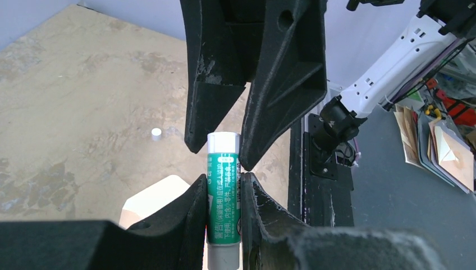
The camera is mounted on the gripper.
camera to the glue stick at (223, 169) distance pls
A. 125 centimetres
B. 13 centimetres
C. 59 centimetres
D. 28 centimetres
B
